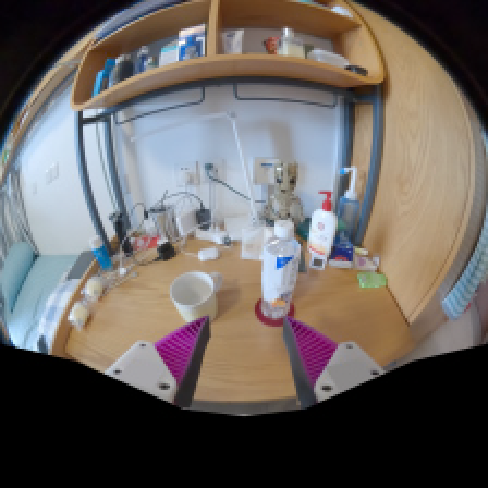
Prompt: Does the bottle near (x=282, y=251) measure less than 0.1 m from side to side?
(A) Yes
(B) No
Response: A

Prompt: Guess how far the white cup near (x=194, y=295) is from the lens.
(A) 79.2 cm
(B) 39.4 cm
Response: B

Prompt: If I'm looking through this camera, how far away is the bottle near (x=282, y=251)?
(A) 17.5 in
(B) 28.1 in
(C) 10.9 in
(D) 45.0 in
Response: C

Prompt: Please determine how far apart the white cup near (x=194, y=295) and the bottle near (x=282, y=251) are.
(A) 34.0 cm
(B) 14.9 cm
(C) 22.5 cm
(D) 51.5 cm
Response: C

